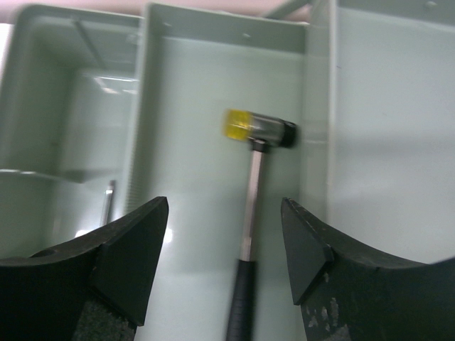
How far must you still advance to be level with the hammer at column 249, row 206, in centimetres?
4.4 centimetres

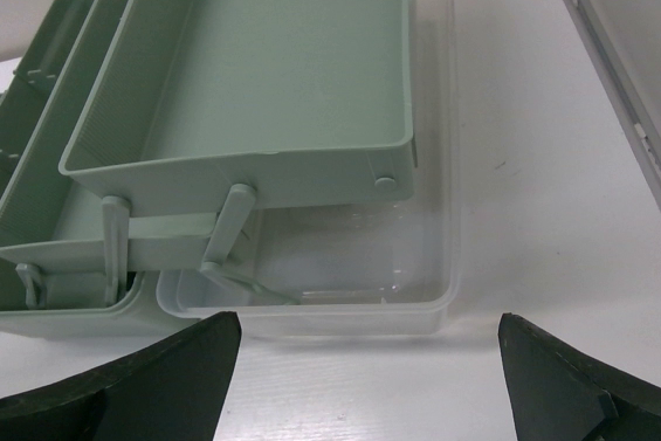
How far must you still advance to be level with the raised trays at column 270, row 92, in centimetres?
17.4 centimetres

